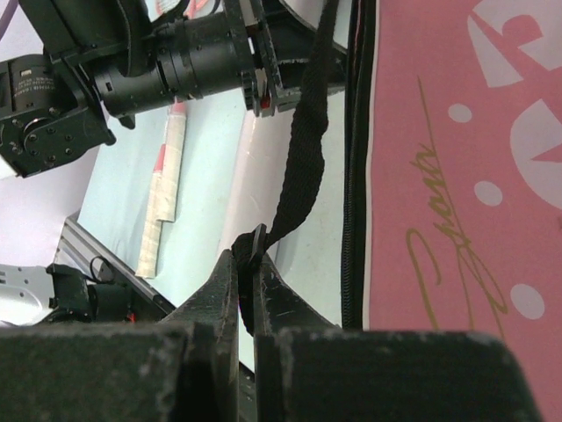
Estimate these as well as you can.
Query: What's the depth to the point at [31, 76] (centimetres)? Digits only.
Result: 24.8
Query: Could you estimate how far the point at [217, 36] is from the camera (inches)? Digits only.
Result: 10.2
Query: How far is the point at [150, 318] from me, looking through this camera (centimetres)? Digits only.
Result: 54.7
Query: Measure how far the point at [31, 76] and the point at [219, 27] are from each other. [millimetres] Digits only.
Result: 137
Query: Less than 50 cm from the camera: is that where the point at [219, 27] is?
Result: yes
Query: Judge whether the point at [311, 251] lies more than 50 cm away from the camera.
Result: no
